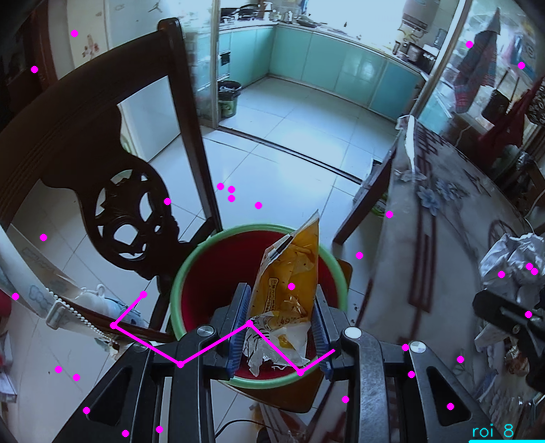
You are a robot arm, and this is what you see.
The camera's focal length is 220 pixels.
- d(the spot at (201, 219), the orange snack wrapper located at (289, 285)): 109.5 cm.
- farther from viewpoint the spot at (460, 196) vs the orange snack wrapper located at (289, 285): The spot at (460, 196).
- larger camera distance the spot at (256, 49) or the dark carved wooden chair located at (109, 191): The spot at (256, 49).
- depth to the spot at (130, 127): 102.2 cm.
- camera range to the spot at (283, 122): 170.9 cm.
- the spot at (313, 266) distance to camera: 9.7 cm.
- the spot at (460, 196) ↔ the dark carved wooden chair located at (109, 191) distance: 65.5 cm.
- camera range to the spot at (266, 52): 196.5 cm.
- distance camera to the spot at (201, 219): 112.1 cm.
